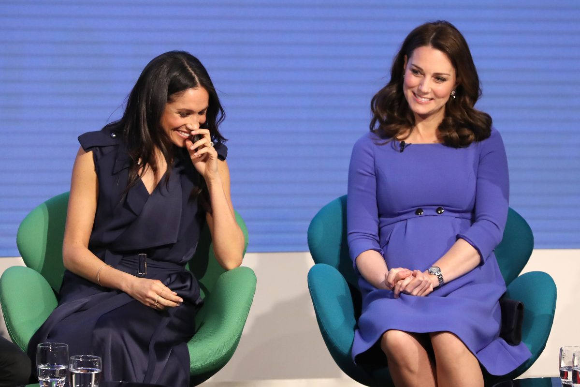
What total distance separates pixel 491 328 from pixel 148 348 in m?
1.19

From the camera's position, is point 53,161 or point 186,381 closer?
point 186,381

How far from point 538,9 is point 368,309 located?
2.91m

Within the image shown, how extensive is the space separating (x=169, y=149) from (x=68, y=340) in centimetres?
117

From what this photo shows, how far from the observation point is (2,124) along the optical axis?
7930 mm

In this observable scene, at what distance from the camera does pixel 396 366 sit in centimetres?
552

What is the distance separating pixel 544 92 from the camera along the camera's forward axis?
8281 millimetres

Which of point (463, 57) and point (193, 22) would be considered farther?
point (193, 22)

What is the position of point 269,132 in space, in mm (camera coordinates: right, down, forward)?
(-102, -305, 8180)

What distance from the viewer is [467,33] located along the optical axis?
8.20 m

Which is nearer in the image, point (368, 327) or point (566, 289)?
point (368, 327)

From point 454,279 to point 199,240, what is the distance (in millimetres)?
1232

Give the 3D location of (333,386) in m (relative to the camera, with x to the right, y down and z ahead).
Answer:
(0.22, 0.97, 8.23)

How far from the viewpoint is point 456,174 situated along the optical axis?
6.32 m

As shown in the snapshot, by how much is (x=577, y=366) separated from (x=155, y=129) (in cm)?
241

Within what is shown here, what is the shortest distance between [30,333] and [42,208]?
102cm

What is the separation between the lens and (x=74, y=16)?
313 inches

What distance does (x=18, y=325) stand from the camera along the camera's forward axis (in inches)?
227

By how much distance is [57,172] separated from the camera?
8.03 meters

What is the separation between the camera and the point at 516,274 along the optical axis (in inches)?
259

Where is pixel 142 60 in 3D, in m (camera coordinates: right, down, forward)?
(-0.72, -0.65, 8.03)
